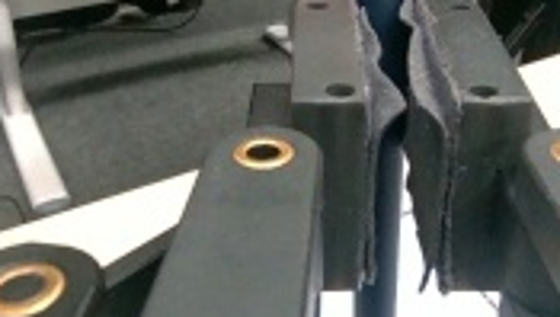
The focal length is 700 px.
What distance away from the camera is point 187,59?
6.284ft

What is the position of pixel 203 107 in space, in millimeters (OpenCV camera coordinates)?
(-183, -128, 1702)

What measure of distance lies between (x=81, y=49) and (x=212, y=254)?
198.5cm

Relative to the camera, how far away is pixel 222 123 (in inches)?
64.91

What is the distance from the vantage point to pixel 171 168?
4.908ft

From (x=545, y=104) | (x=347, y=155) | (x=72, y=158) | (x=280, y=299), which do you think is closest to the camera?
(x=280, y=299)

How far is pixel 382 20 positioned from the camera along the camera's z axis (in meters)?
0.110

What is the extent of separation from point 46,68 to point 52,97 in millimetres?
160

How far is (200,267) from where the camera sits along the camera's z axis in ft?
0.205

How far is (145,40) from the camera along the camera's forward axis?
6.597 feet

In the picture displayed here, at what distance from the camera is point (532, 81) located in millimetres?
480

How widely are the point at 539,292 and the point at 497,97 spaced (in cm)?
2.2

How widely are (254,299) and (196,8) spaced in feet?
7.288

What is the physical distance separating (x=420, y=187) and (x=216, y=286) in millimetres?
40

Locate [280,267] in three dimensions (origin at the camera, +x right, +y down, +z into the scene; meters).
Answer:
(0.000, 0.009, 0.062)

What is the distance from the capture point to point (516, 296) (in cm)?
8.4

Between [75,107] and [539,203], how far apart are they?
1.704 meters

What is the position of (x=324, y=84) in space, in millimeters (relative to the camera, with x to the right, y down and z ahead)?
(6, -9, 84)

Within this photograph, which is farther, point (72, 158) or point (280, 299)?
point (72, 158)

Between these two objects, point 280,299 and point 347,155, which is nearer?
point 280,299

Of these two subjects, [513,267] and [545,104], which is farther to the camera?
[545,104]

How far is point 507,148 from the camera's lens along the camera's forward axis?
81mm

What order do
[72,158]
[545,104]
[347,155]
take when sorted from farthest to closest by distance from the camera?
[72,158] → [545,104] → [347,155]
